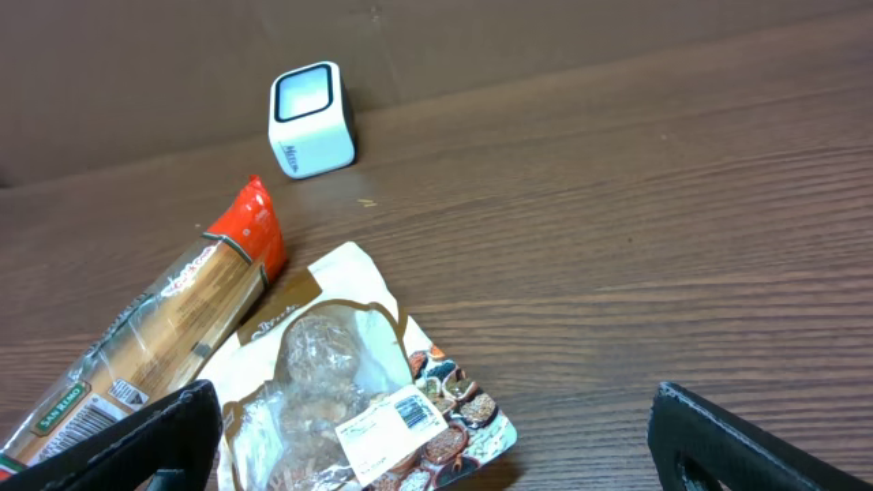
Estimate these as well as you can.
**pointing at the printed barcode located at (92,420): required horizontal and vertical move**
Move 20.4 cm to the left and 13.4 cm down to align with the printed barcode located at (92,420).

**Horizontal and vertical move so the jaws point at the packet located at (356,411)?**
4.1 cm to the left and 11.0 cm down, then it's aligned.

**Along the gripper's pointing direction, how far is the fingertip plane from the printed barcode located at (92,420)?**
Still 12.1 cm.

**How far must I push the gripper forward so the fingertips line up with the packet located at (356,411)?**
Estimated 10.7 cm.

